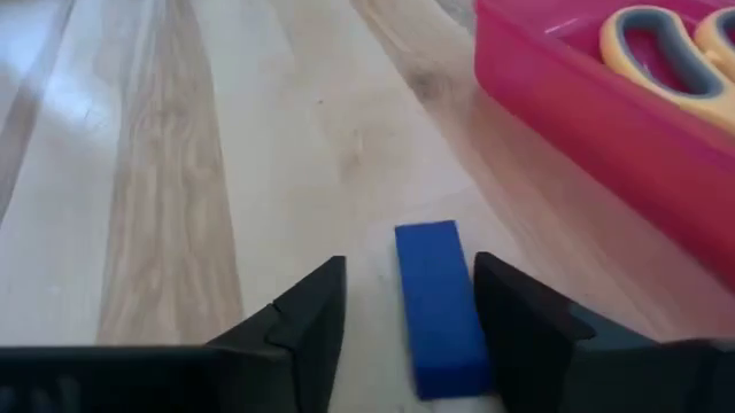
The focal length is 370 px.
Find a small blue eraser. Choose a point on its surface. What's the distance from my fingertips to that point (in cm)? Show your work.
Where the fingertips would meet: at (406, 271), depth ≈ 10.9 cm
Small blue eraser: at (436, 304), depth ≈ 9.4 cm
Forward = object depth - fingertip depth = 9.4 - 10.9 = -1.5 cm
Right of the fingertips ≈ 0.6 cm
Down from the fingertips ≈ 0.6 cm
Straight-line distance = √(forward² + right² + down²) = √((-1.5)² + 0.6² + 0.6²) = 1.7 cm
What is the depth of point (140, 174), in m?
0.146
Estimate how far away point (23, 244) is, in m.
0.135
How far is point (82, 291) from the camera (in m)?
0.120
